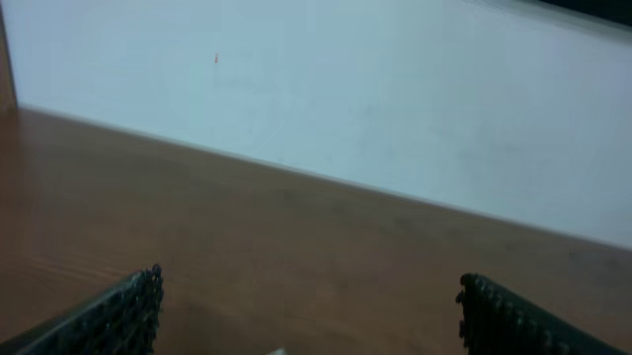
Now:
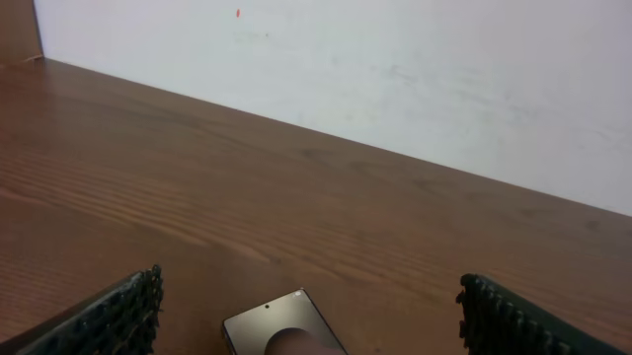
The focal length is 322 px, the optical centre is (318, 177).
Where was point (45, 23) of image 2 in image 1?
[22, 73]
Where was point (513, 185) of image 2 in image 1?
[492, 217]
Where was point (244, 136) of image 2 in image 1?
[225, 181]
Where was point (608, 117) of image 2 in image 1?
[574, 150]
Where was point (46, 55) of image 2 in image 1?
[21, 105]
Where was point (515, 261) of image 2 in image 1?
hidden
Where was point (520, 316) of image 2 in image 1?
on the gripper
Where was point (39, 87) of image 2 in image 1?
[12, 138]
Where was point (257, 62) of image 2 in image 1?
[236, 107]
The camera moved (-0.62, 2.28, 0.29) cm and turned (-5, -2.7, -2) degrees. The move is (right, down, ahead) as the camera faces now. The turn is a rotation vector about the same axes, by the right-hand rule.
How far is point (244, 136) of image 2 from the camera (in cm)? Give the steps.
In image 1: (225, 181)
Lens distortion: small
Without the rotation = (225, 181) rotated by (5, 2.7, 2) degrees = (241, 150)
Disparity in y = 150 - 136 = 14 px
Pixels from centre = 150 - 177 = -27 px
Depth = (focal length * move down - pixels from centre * move ahead) / disparity = (322 * 2.28 - (-27) * 0.29) / 14 = (734.16 - (-7.83)) / 14 = 741.99 / 14 = 53.0 cm
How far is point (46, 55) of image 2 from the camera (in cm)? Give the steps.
In image 1: (21, 105)
Lens distortion: small
Without the rotation = (21, 105) rotated by (5, 2.7, 2) degrees = (44, 68)
Disparity in y = 68 - 55 = 13 px
Pixels from centre = 68 - 177 = -109 px
Depth = (focal length * move down - pixels from centre * move ahead) / disparity = (322 * 2.28 - (-109) * 0.29) / 13 = (734.16 - (-31.61)) / 13 = 765.77 / 13 = 58.9 cm
